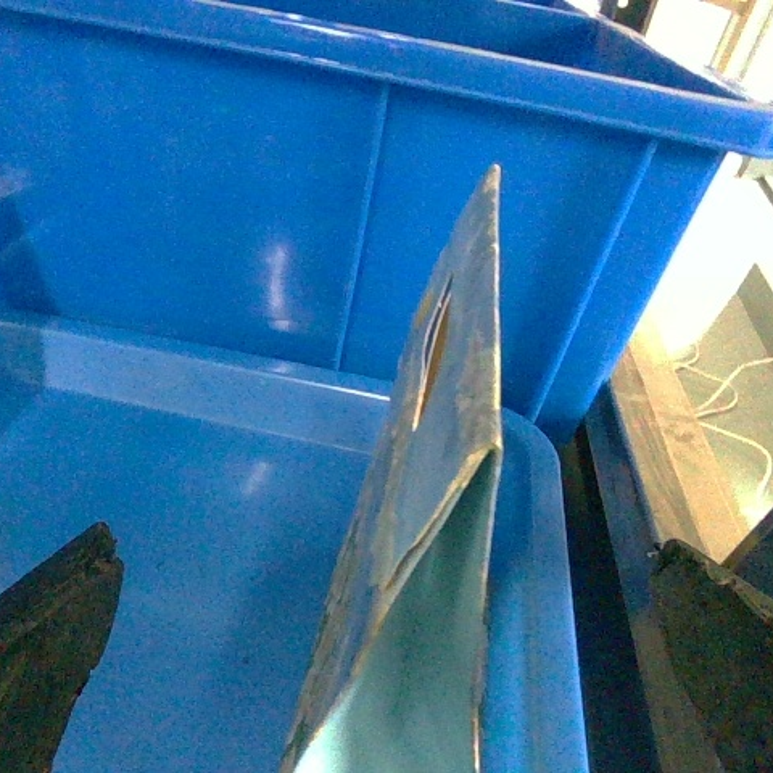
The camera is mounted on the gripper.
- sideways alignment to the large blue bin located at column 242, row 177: 4.9cm left
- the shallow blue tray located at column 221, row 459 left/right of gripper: Left
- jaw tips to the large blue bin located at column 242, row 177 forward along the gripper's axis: 19.7cm
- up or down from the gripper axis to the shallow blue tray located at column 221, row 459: Down
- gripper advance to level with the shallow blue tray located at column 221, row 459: 16.8cm
